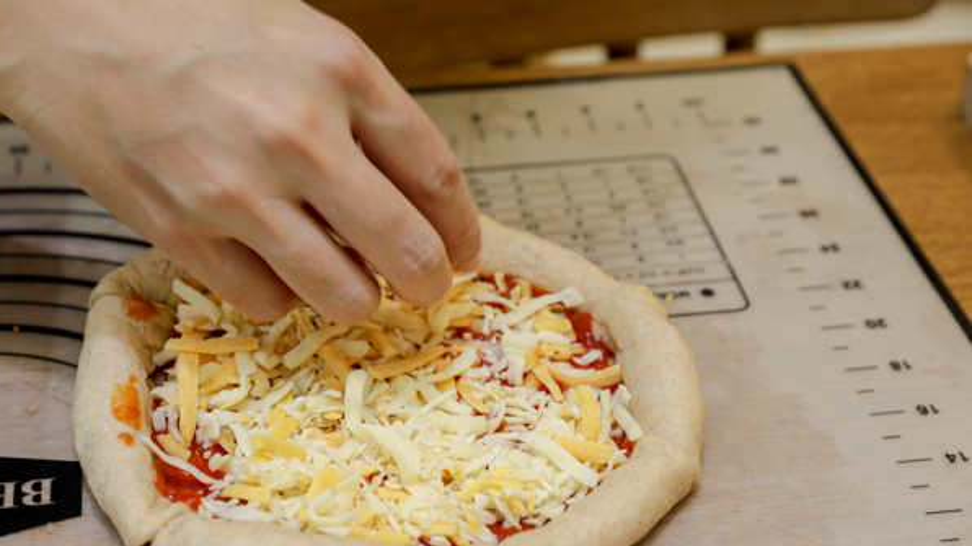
Depth to the raw pizza at (387, 439), please. Measure in millimeters. Roughly is fine.
452 mm.
